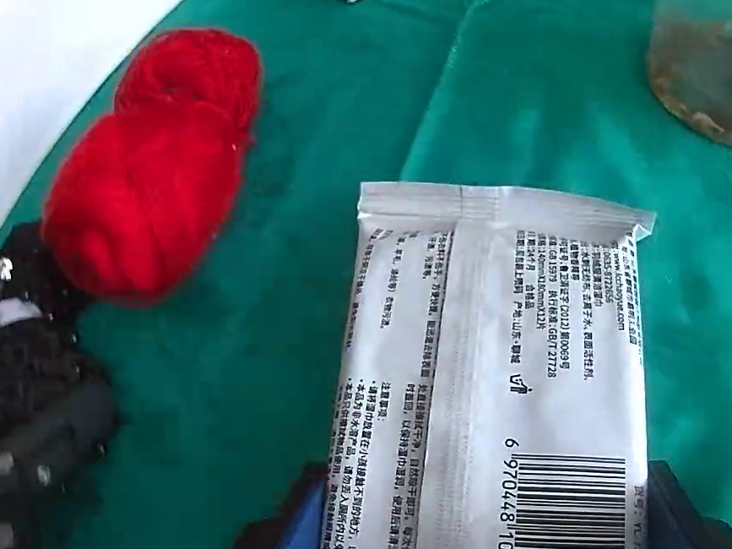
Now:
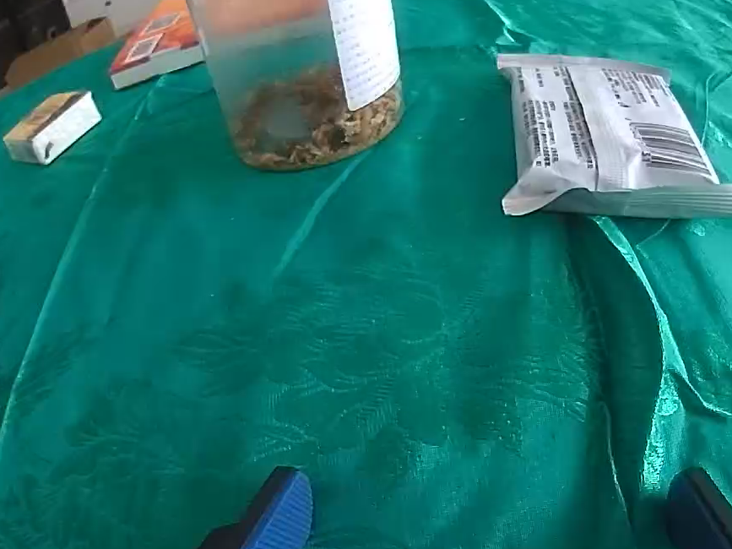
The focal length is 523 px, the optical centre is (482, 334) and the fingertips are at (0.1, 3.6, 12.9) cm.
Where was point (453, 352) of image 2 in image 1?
out of view
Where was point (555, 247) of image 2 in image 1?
out of view
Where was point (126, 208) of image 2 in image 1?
[507, 101]
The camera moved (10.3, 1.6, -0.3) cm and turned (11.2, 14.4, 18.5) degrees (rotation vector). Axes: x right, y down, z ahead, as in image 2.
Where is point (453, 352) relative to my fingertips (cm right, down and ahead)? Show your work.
In image 1: out of view, so can't triangulate
Depth: about 14.1 cm
Right of the camera = (x - centre x) * depth / focal length = (453 - 482) * 14.1 / 523 = -0.8 cm
Down from the camera = (y - centre y) * depth / focal length = (352 - 334) * 14.1 / 523 = 0.5 cm
Offset = (right, down, depth) - fingertips = (-0.8, 0.5, 14.1) - (0.1, 3.6, 12.9) = (-0.9, -3.1, 1.2) cm
Is that point where the fingertips would close? no
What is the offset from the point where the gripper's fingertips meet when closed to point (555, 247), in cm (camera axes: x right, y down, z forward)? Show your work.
In image 1: out of view, so can't triangulate
Depth: about 16.4 cm
Right of the camera = (x - centre x) * depth / focal length = (555 - 482) * 16.4 / 523 = 2.3 cm
Down from the camera = (y - centre y) * depth / focal length = (247 - 334) * 16.4 / 523 = -2.7 cm
Offset = (right, down, depth) - fingertips = (2.3, -2.7, 16.4) - (0.1, 3.6, 12.9) = (2.2, -6.3, 3.5) cm
Is that point where the fingertips would close? no
